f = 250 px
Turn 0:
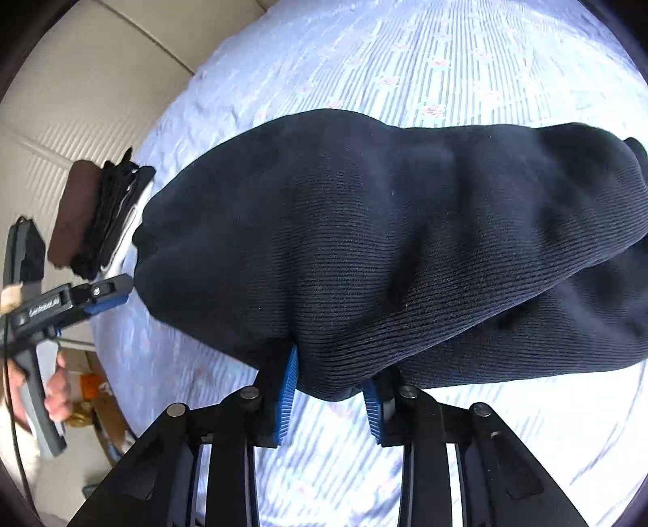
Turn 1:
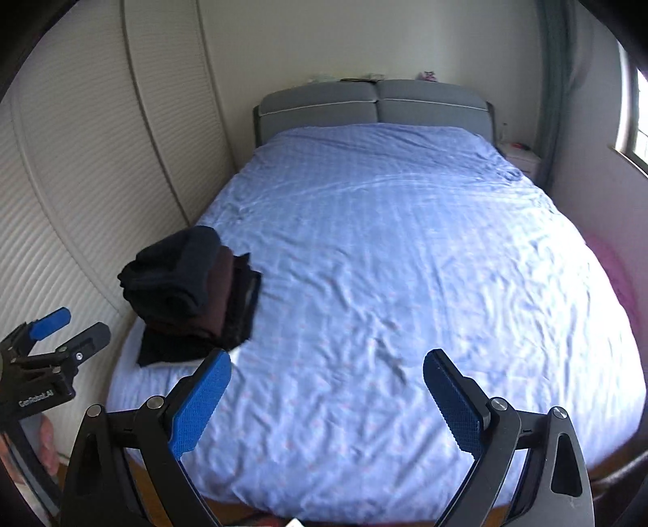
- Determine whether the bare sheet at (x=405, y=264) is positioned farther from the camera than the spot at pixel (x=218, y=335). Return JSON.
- {"estimate": true}
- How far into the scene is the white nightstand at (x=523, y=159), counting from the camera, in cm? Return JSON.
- {"estimate_cm": 141}
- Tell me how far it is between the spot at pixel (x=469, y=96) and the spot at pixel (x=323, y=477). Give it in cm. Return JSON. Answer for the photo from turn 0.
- {"estimate_cm": 39}
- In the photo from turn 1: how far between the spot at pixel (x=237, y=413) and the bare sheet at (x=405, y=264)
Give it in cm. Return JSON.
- {"estimate_cm": 54}
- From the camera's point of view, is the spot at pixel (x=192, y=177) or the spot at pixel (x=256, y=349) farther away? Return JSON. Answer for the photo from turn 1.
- {"estimate": "spot at pixel (x=192, y=177)"}
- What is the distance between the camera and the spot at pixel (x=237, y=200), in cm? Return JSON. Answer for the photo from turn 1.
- {"estimate_cm": 104}
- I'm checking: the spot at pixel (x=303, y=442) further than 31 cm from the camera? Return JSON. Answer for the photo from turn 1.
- {"estimate": true}
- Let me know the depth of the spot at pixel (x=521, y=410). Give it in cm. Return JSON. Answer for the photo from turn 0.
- {"estimate_cm": 11}
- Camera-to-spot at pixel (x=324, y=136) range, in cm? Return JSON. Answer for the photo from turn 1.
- {"estimate_cm": 136}
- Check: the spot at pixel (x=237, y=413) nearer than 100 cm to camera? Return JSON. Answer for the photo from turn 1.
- {"estimate": true}
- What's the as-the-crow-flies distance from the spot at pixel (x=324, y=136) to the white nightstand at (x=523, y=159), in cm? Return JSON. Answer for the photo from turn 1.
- {"estimate_cm": 165}
